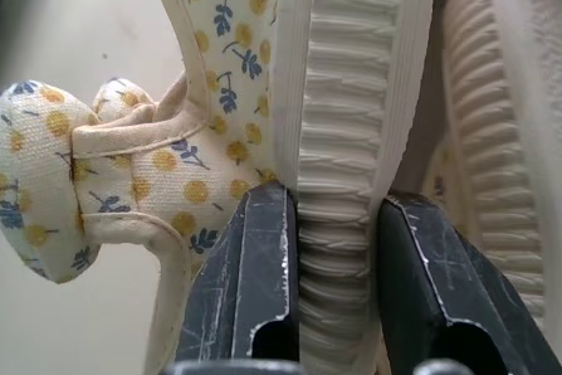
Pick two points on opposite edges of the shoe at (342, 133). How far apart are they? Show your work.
Physical span ≈ 2.3 cm
Endpoints: (274, 127), (405, 140)
Apparent span = √((405 − 274)² + (140 − 127)²) = 132 px
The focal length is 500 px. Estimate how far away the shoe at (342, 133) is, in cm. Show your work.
Distance from the camera = focal length × physical span ÷ apparent span = 500 × 2.3 ÷ 132 = 8.7 cm
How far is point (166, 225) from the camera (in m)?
0.122
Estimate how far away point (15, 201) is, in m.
0.116
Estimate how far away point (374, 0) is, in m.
0.082
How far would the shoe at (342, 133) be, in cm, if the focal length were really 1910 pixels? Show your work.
Distance from the camera = focal length × physical span ÷ apparent span = 1910 × 2.3 ÷ 132 = 33.3 cm
